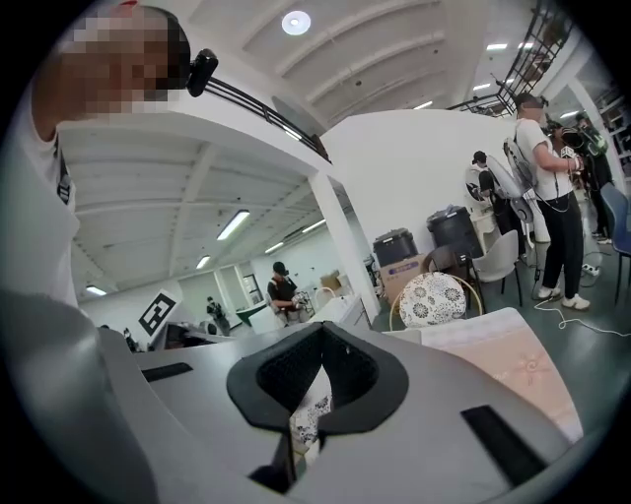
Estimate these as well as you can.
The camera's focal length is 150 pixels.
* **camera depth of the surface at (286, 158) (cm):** 150.4
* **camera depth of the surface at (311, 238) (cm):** 558.0
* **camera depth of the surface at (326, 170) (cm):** 224.8
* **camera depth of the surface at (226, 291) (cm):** 454.7
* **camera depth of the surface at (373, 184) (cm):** 249.3
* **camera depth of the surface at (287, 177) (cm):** 230.3
